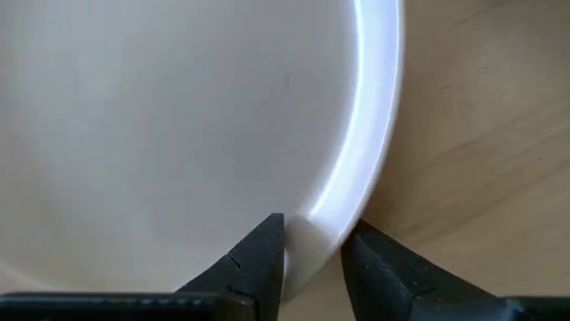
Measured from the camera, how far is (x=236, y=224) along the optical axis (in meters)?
0.114

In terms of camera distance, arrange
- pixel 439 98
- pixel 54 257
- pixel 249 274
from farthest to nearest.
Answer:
pixel 54 257
pixel 439 98
pixel 249 274

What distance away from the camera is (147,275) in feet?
0.395

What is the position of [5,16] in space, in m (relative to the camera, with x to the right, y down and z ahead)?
(-0.092, -0.047, 0.110)

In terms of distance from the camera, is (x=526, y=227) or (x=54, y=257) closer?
(x=526, y=227)

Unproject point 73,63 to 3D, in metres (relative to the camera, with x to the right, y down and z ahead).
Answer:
(-0.071, -0.033, 0.112)

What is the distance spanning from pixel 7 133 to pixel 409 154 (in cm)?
13.9

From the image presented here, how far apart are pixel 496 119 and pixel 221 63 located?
0.280 ft

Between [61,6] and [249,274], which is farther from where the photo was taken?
[61,6]

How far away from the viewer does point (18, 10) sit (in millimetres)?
110

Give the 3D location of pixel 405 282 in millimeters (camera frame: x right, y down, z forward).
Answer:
(23, 24, 63)

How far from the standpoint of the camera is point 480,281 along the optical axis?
10.6 cm

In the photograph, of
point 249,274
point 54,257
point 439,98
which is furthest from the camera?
point 54,257

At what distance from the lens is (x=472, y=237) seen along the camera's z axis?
0.104 metres

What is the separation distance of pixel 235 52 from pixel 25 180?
9.2cm

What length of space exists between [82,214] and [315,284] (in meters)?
0.089

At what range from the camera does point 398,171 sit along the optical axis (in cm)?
10.4

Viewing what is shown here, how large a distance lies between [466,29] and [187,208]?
103 millimetres

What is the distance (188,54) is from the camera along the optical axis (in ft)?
0.349

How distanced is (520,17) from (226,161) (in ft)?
0.315

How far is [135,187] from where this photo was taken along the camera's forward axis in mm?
117

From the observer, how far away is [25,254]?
0.125m
